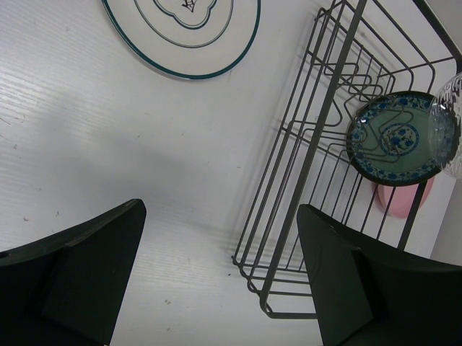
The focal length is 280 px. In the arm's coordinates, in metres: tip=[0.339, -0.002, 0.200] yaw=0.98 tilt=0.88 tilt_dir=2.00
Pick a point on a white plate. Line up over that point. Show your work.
White plate: at (191, 39)
Spot straight below the gripper: (134, 166)
Error right in the picture ≈ 0.065 m
Error up in the picture ≈ 0.138 m
Picture right, in the arm's axes = (cos(yaw), sin(yaw)) = (cos(0.98), sin(0.98)) = (0.557, 0.830)
Picture up, in the arm's axes = (-sin(yaw), cos(yaw)) = (-0.830, 0.557)
Move = error right × picture right + error up × picture up = 0.065 × (0.557, 0.830) + 0.138 × (-0.830, 0.557) = (-0.078, 0.131) m
Goal = tip + move = (0.339, -0.002) + (-0.078, 0.131) = (0.261, 0.129) m
Length of the move = √((-0.078)² + 0.131²) = 0.152 m
Lined up already (within 0.02 m)? 0.152 ≥ 0.02, so no
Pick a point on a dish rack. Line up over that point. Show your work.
Dish rack: at (351, 65)
Spot straight below the gripper: (134, 166)
Error right in the picture ≈ 0.345 m
Error up in the picture ≈ 0.142 m
Picture right, in the arm's axes = (cos(yaw), sin(yaw)) = (cos(0.98), sin(0.98)) = (0.557, 0.830)
Picture up, in the arm's axes = (-sin(yaw), cos(yaw)) = (-0.830, 0.557)
Move = error right × picture right + error up × picture up = 0.345 × (0.557, 0.830) + 0.142 × (-0.830, 0.557) = (0.074, 0.365) m
Goal = tip + move = (0.339, -0.002) + (0.074, 0.365) = (0.413, 0.363) m
Length of the move = √(0.074² + 0.365²) = 0.372 m
Lined up already (within 0.02 m)? 0.372 ≥ 0.02, so no
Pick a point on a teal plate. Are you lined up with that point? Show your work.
Teal plate: at (387, 136)
Spot straight below the gripper: (134, 166)
Error right in the picture ≈ 0.371 m
Error up in the picture ≈ 0.030 m
Picture right, in the arm's axes = (cos(yaw), sin(yaw)) = (cos(0.98), sin(0.98)) = (0.557, 0.830)
Picture up, in the arm's axes = (-sin(yaw), cos(yaw)) = (-0.830, 0.557)
Move = error right × picture right + error up × picture up = 0.371 × (0.557, 0.830) + 0.030 × (-0.830, 0.557) = (0.182, 0.325) m
Goal = tip + move = (0.339, -0.002) + (0.182, 0.325) = (0.521, 0.323) m
Length of the move = √(0.182² + 0.325²) = 0.372 m
Lined up (within 0.02 m)? 0.372 ≥ 0.02, so no
